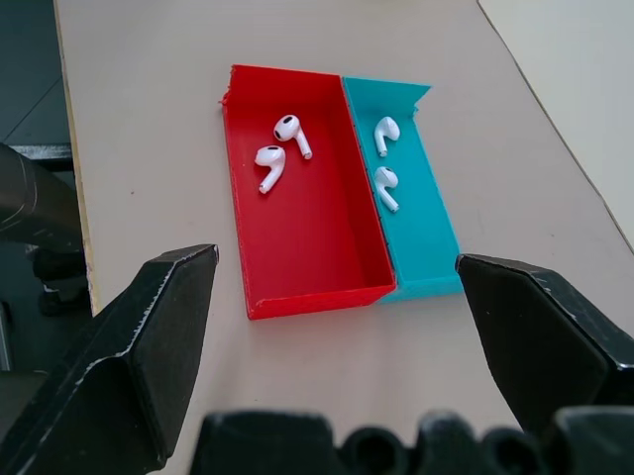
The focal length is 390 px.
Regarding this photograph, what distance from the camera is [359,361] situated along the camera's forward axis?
0.217 m

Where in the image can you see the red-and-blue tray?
(307, 293)

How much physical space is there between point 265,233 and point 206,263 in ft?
0.453

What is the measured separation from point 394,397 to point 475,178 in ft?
0.624

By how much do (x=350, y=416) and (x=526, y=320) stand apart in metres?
0.152

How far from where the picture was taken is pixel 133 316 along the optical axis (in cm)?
6.2

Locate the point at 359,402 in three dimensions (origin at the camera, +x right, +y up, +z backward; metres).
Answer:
(0.025, -0.088, -0.207)

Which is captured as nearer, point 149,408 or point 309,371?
point 149,408

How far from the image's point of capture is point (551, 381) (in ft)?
0.222

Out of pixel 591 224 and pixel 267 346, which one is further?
pixel 591 224

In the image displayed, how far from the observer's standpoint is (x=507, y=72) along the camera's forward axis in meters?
0.401

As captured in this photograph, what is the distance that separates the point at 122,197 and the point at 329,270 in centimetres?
12.6

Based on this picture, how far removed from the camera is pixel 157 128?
0.245 meters

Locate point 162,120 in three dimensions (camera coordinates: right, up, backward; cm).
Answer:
(-9.6, 7.4, -24.9)

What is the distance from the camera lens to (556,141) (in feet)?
1.226

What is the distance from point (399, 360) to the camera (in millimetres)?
223

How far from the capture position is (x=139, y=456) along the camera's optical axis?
0.211ft

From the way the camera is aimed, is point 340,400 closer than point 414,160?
Yes
